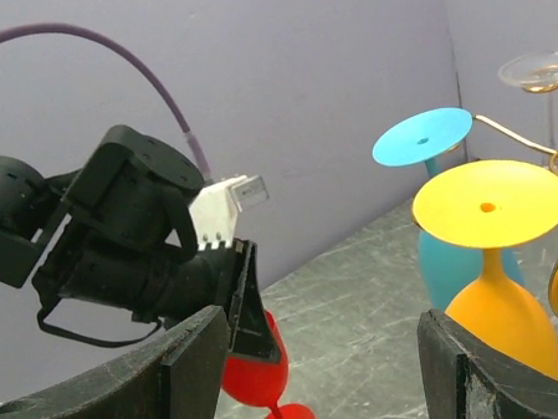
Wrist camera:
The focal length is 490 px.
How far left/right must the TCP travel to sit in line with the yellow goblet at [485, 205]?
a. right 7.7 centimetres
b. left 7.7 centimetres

a

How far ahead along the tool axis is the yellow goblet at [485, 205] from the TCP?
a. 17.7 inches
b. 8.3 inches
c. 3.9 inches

c

